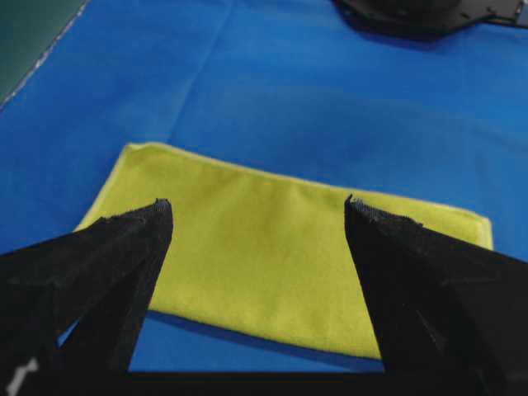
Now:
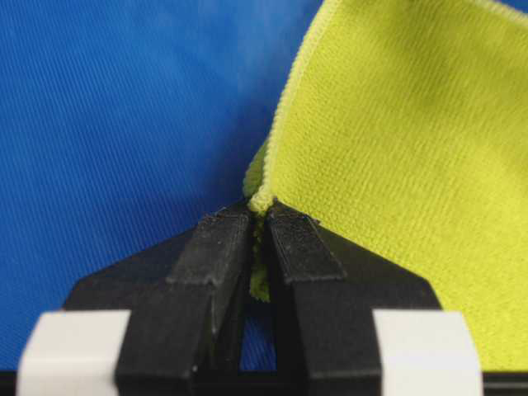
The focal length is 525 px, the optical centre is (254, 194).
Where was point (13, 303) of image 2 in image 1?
out of view
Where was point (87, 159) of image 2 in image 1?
out of view
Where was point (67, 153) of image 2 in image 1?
out of view
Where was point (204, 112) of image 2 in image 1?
[42, 219]
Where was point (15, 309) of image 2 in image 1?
out of view
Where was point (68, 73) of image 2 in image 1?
out of view
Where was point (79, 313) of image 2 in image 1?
out of view
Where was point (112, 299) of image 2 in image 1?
on the gripper
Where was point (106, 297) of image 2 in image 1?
on the gripper
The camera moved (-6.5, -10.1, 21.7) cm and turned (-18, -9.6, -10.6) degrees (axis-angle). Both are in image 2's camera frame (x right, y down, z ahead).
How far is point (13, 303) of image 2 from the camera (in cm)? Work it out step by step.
Same point in image 1: out of view, so can't triangulate
Depth ≈ 15.2 cm
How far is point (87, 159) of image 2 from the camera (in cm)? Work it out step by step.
Same point in image 1: out of view, so can't triangulate
Depth ≈ 17.1 cm
